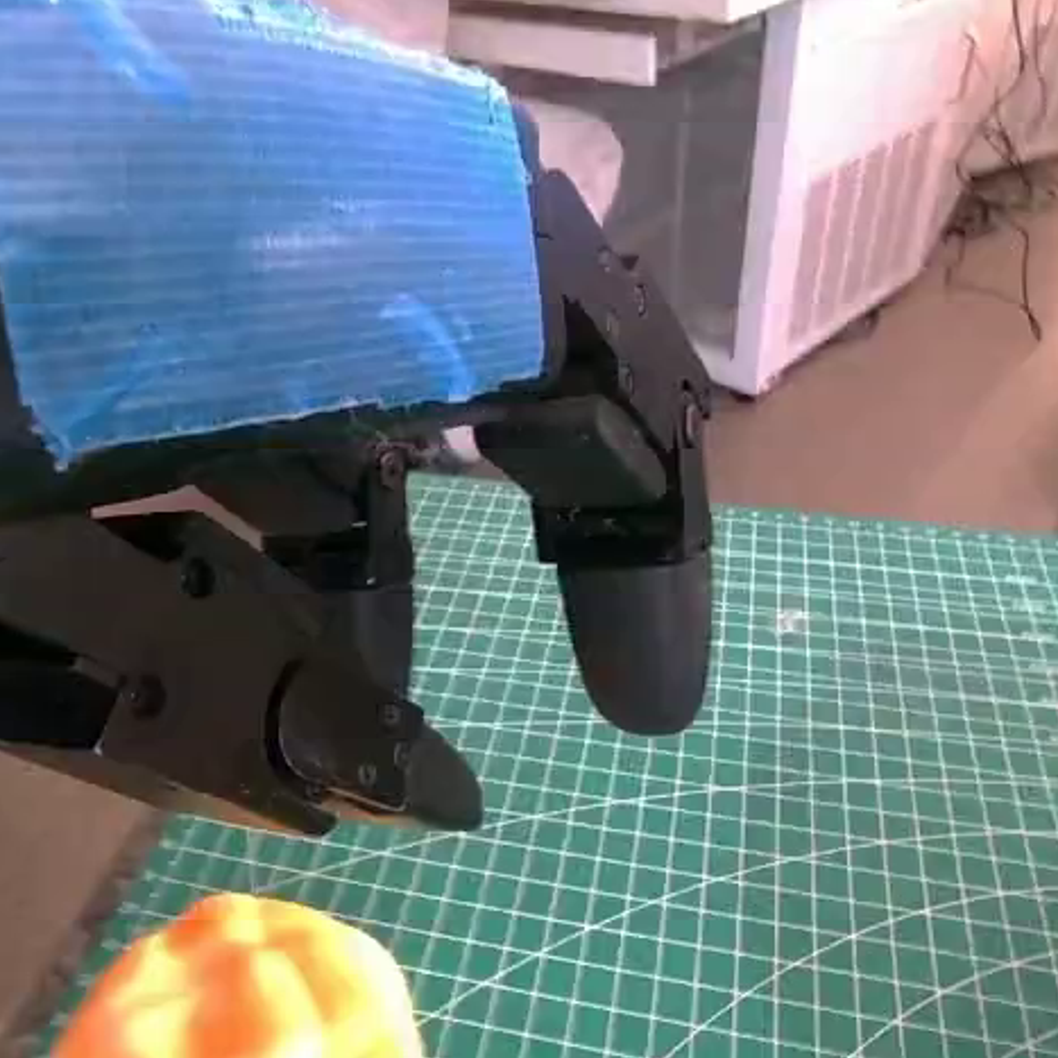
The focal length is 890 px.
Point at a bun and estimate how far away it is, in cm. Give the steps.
Pixel: (234, 995)
Edge pixels: (96, 978), (404, 978)
Size in pixels = 404 - 96 = 308 px
Real size: about 6.0 cm
Depth = focal length * real size / size in pixels = 890 * 6.0 / 308 = 17.3 cm
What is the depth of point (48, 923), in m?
0.240
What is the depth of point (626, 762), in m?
0.270
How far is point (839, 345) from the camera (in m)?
1.719
